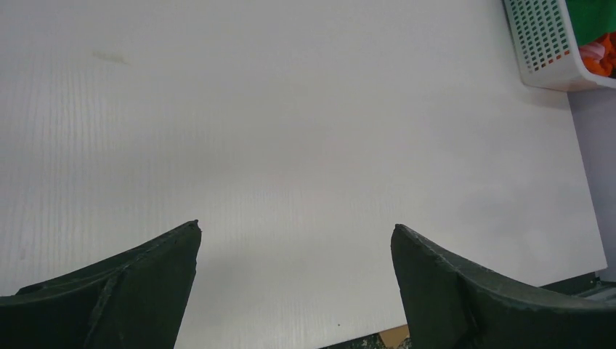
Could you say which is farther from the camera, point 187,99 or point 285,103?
point 285,103

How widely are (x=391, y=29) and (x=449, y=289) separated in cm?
45.2

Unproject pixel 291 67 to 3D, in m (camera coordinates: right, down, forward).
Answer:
(-0.025, -0.128, 0.365)

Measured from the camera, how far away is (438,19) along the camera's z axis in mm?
517

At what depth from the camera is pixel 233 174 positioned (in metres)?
0.311

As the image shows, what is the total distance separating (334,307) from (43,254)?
26.2 cm

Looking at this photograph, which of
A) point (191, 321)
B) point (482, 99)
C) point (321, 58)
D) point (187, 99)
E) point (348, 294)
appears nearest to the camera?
point (191, 321)

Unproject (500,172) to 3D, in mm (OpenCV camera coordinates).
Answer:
(314, -8, 519)

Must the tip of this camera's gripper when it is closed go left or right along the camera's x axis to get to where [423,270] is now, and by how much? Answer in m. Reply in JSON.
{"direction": "right", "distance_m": 0.046}

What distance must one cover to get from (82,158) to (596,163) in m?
0.907

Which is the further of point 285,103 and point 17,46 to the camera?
point 285,103

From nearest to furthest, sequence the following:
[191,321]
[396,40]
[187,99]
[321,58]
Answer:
[191,321], [187,99], [321,58], [396,40]

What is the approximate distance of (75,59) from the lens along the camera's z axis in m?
0.266

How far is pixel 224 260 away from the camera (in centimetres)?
29.2

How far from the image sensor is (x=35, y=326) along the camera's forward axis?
58 mm

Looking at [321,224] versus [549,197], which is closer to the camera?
[321,224]

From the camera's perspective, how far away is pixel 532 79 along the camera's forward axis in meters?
0.591

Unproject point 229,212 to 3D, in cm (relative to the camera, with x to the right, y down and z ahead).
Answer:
(-8.1, 3.4, 30.2)

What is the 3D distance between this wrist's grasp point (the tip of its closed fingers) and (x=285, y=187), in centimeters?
18.8

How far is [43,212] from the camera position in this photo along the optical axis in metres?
0.237

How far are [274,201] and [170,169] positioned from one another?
10.5cm

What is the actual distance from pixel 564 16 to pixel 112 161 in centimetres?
69.0

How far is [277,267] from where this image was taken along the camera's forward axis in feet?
1.032

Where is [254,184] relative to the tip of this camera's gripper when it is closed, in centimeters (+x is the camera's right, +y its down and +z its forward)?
(-5.2, -1.7, 17.1)

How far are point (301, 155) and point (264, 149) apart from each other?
0.043 meters

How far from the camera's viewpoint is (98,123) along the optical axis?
26.5cm

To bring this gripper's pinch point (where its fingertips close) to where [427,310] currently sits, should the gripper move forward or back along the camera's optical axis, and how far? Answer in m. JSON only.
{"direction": "back", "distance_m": 0.046}
